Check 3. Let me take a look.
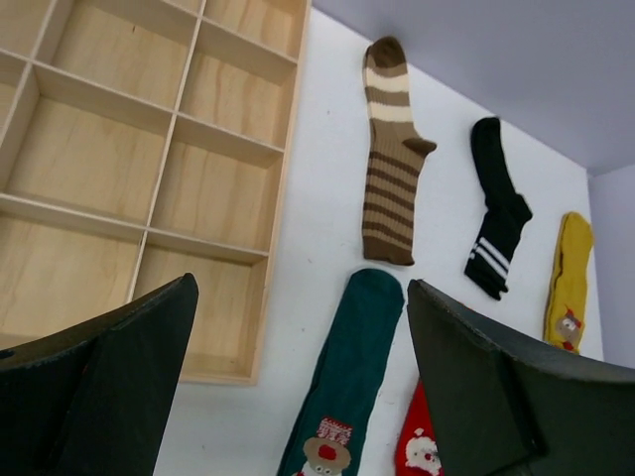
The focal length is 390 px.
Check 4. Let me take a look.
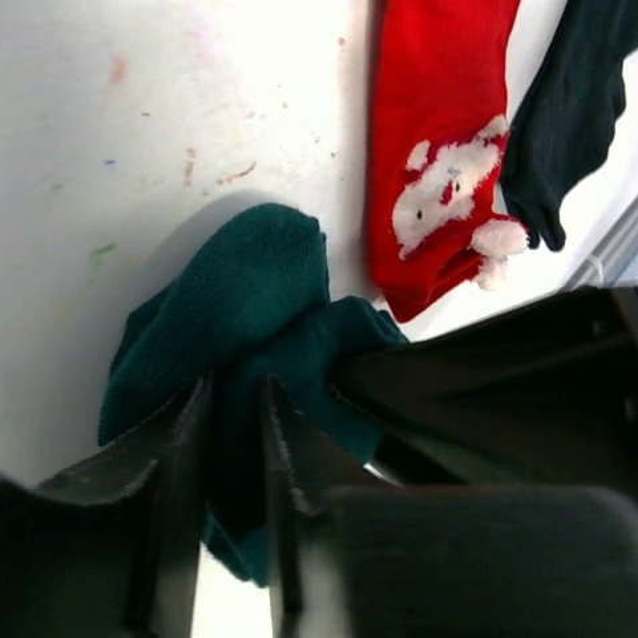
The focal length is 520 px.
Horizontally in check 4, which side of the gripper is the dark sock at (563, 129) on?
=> right
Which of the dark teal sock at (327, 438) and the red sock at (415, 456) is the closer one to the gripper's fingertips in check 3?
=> dark teal sock
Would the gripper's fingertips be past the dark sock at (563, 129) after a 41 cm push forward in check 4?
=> Yes
